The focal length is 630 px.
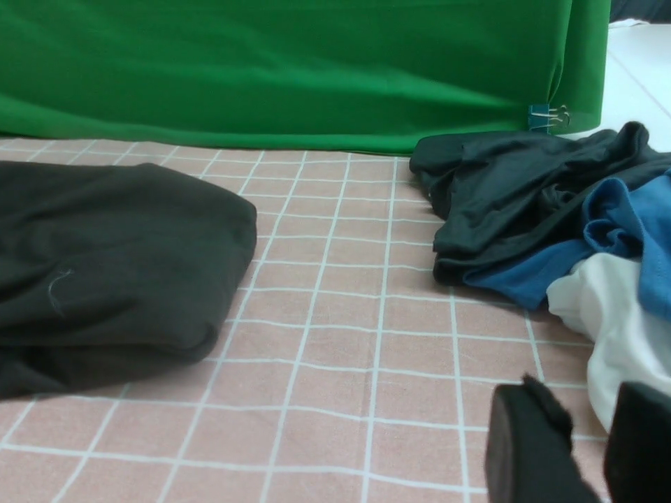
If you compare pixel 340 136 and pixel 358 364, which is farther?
pixel 340 136

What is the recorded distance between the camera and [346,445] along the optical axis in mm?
329

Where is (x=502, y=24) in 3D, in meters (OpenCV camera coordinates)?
(0.166, -0.226, 0.634)

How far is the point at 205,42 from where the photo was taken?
661 millimetres

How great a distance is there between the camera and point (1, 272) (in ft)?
1.307

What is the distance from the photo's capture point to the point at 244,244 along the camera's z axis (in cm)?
48.4

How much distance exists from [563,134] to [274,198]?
1.110 feet

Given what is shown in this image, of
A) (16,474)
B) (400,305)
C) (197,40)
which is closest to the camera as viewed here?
(16,474)

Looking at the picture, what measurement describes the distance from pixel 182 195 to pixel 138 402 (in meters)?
0.195

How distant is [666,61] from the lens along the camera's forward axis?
92.5 cm

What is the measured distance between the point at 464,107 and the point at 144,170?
34.9cm

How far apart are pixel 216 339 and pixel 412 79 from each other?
41.3 cm

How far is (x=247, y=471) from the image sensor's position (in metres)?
0.317

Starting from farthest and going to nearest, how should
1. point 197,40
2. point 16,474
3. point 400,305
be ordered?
point 197,40
point 400,305
point 16,474

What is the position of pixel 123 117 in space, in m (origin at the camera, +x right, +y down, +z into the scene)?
(-0.236, -0.149, 0.712)

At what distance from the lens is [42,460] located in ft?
1.064

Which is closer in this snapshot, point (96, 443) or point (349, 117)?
point (96, 443)

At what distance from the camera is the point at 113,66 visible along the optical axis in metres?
0.683

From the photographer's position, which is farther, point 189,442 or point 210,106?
point 210,106

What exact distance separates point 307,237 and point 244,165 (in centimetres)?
16.3

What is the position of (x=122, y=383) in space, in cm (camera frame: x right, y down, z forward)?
(-12.4, 7.8, 37.2)

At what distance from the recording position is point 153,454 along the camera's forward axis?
32.7cm

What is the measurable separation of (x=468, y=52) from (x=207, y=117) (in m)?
0.285
